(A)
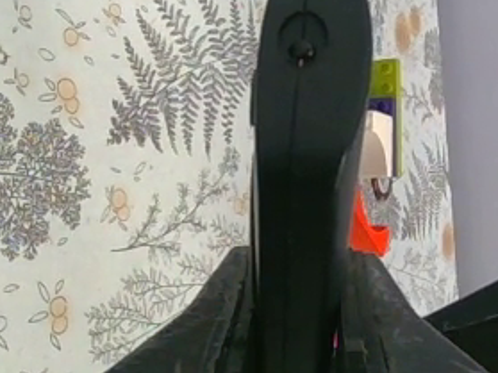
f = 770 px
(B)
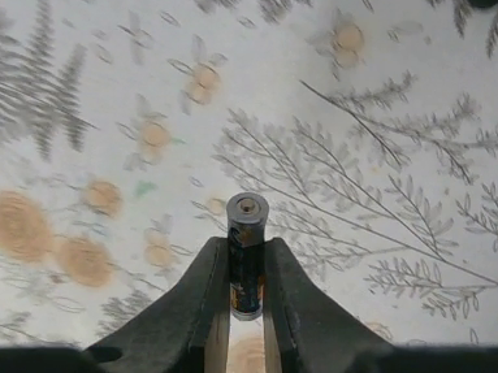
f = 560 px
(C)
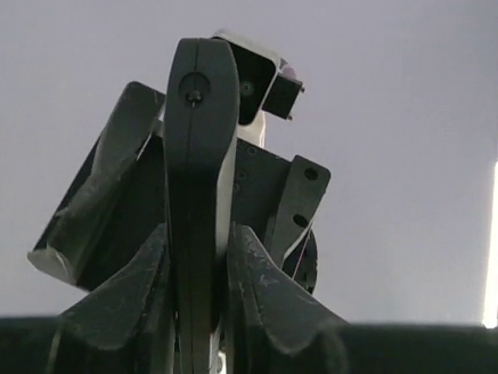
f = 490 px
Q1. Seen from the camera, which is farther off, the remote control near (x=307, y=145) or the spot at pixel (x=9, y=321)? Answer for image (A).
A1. spot at pixel (x=9, y=321)

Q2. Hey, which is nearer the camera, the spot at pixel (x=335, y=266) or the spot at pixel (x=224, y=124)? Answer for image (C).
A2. spot at pixel (x=224, y=124)

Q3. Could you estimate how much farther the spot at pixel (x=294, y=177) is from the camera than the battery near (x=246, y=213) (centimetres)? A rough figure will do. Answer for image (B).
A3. 10

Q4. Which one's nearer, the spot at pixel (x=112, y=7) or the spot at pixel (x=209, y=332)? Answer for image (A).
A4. spot at pixel (x=209, y=332)

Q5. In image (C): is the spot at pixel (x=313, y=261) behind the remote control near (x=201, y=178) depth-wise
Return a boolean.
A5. True

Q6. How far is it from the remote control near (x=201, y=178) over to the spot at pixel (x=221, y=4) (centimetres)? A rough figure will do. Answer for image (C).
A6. 79

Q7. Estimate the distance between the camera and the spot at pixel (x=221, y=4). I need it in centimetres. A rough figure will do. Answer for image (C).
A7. 82

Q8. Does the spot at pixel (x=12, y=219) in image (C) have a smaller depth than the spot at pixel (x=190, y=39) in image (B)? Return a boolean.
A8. False

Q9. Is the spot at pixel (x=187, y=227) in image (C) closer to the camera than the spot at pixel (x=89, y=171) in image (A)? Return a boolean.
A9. True

